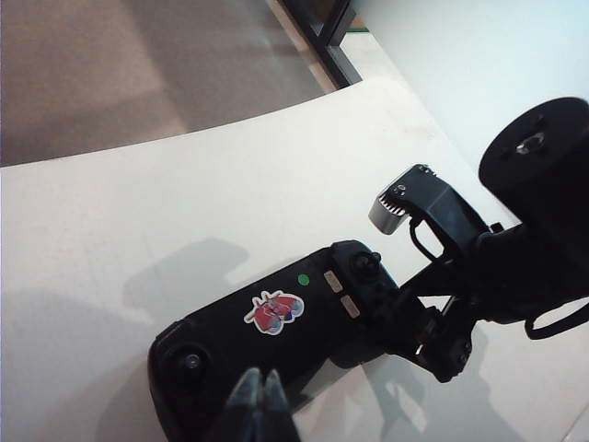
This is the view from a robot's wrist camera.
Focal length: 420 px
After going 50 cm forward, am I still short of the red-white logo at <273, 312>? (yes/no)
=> No
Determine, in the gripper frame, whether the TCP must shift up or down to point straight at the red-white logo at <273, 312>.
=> Down
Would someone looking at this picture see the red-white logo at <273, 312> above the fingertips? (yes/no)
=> Yes
